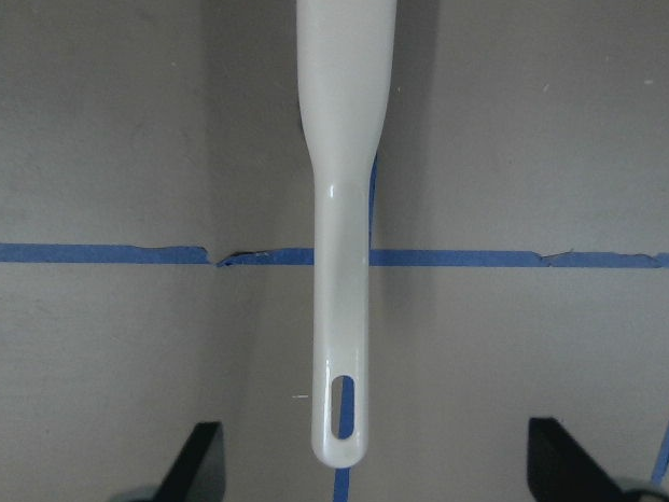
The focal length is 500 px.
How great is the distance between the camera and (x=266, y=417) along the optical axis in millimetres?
303

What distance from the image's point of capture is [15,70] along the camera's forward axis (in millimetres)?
226

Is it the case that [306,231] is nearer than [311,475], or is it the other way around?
[306,231]

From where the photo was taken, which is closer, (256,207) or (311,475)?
(256,207)

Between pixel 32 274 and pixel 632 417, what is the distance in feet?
1.264

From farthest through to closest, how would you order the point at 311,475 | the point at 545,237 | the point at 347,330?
the point at 311,475 > the point at 545,237 > the point at 347,330

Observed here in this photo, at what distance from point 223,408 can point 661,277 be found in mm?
281

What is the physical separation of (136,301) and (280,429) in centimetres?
11.7

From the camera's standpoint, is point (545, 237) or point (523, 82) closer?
point (523, 82)

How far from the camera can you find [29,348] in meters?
0.269

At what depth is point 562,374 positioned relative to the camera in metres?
0.324

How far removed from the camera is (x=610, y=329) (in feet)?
1.040

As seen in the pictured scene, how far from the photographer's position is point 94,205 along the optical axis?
9.83 inches

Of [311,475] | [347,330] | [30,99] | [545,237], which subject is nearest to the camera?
[347,330]

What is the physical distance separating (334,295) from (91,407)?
0.175 metres

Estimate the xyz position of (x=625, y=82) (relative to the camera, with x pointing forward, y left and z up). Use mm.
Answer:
(266, -156, 90)

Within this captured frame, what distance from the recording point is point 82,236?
0.832ft

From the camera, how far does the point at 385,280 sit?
0.933 feet

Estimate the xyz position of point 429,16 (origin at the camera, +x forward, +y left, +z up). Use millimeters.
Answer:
(241, -46, 113)

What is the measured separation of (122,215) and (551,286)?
0.246 meters

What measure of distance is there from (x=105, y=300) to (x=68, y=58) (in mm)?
120

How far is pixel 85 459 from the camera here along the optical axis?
0.969 feet

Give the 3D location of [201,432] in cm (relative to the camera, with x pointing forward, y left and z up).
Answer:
(13.7, 3.6, -5.0)
